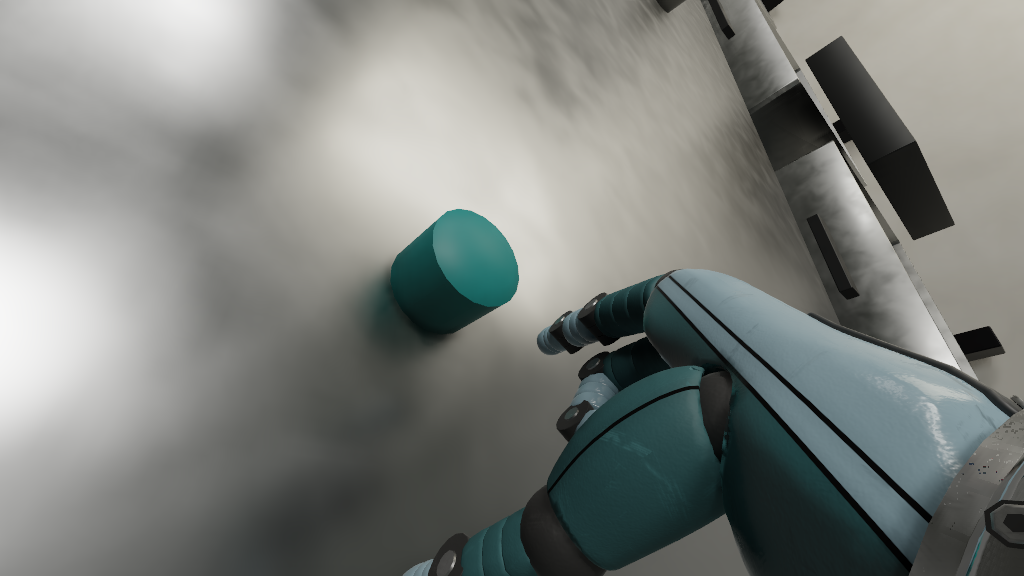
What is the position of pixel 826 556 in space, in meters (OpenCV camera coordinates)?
(0.036, 0.030, 0.051)

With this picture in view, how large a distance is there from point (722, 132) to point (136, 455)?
3.441ft

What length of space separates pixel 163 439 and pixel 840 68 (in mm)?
2009

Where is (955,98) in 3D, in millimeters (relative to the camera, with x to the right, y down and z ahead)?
(2029, -867, 2068)

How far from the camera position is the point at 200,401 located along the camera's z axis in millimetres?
151

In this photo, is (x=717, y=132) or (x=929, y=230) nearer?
(x=717, y=132)

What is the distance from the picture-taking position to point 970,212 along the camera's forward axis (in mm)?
1880

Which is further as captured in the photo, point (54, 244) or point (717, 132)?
point (717, 132)

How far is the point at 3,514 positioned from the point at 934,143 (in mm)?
2928

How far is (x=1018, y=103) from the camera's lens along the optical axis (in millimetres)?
1889

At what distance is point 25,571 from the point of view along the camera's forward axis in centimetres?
11.2

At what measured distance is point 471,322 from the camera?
0.225 metres

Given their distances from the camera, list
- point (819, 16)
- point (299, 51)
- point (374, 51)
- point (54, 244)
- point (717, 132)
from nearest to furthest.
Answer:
point (54, 244) → point (299, 51) → point (374, 51) → point (717, 132) → point (819, 16)

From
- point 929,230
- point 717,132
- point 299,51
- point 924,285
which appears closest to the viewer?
point 299,51

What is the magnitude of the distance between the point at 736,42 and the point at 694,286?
2.220 m

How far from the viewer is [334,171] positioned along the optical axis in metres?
0.226

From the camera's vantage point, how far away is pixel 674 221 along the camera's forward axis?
53.0 cm

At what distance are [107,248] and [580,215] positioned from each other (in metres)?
0.304

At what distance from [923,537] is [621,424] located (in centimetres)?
4.1

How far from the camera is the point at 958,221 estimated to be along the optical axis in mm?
1899

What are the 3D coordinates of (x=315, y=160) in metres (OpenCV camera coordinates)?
(-0.096, -0.062, 0.221)

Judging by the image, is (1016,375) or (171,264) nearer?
(171,264)

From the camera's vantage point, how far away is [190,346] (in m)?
0.155
